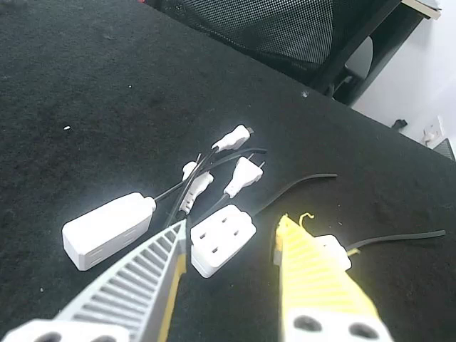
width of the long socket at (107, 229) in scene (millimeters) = 30
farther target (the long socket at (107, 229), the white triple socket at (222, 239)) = white triple socket
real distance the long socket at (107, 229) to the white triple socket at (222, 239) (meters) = 0.072
